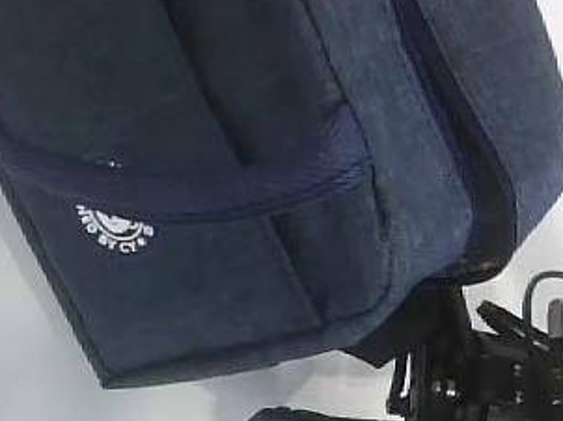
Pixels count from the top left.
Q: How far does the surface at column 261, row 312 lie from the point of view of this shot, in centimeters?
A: 35.5 cm.
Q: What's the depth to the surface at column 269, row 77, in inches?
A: 11.9 in.
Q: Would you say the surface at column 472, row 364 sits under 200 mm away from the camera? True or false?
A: False.
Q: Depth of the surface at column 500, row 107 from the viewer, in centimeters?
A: 34.9 cm.
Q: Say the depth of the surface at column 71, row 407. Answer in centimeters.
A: 42.0 cm.
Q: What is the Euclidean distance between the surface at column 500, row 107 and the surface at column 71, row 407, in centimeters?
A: 22.9 cm.
